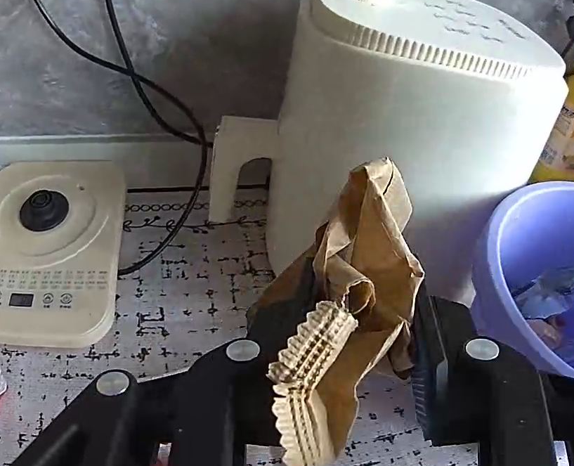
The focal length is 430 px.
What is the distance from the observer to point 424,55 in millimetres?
213

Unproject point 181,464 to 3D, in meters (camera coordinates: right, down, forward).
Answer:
(-0.018, 0.037, 0.060)

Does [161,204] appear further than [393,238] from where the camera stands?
Yes

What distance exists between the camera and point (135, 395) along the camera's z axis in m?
0.077

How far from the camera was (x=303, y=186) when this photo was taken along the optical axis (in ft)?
1.002

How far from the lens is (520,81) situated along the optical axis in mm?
219

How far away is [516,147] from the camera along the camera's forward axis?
0.254m

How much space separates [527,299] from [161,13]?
0.414m

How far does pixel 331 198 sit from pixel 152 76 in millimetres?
252

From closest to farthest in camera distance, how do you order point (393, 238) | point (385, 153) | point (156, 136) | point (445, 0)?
1. point (393, 238)
2. point (385, 153)
3. point (445, 0)
4. point (156, 136)

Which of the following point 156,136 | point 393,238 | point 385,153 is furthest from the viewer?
point 156,136

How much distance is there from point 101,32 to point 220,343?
0.311m

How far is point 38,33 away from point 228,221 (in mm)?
284

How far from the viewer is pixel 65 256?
35.9cm

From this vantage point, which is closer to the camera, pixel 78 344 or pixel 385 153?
pixel 385 153

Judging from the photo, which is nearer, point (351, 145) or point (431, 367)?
point (431, 367)

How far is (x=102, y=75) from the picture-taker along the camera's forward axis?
0.402 metres

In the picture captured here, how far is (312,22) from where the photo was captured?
0.814 feet

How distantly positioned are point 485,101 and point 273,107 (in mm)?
283

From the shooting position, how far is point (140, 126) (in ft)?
1.487

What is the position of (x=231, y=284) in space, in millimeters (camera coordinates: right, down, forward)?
(-52, 48, 401)

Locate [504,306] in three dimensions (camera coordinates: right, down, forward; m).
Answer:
(0.112, 0.042, 0.205)

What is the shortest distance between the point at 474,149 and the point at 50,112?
0.427 metres
